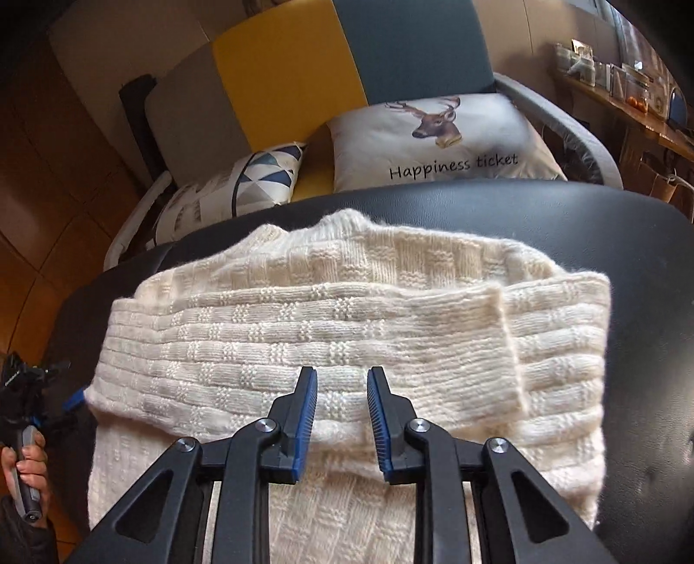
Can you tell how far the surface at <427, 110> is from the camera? Approximately 45.5 centimetres.
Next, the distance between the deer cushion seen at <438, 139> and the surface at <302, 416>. Just about 54.5 centimetres.
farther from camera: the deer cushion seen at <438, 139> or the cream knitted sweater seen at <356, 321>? The deer cushion.
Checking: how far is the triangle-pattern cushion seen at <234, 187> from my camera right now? 54.9 centimetres.
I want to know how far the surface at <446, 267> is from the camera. Its depth is about 18.1 centimetres.
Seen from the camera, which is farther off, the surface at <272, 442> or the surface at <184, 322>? The surface at <184, 322>, it's more distant.
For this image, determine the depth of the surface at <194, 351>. I'd estimate 18.3 centimetres.
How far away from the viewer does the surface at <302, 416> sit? 8.3 centimetres or so.
